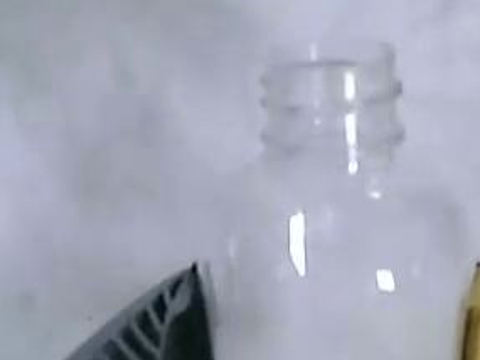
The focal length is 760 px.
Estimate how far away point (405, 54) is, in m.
0.172
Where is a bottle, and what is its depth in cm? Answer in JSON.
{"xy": [341, 271], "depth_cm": 11.9}
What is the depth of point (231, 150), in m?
0.180
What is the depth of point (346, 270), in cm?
11.9
